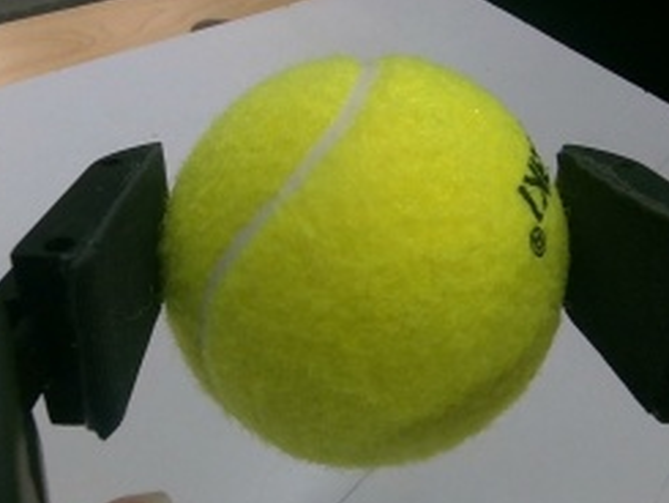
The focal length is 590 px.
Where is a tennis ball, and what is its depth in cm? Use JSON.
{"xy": [364, 258], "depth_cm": 8.2}
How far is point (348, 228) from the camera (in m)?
0.082
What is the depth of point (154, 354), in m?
0.243
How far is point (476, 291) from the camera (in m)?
0.084
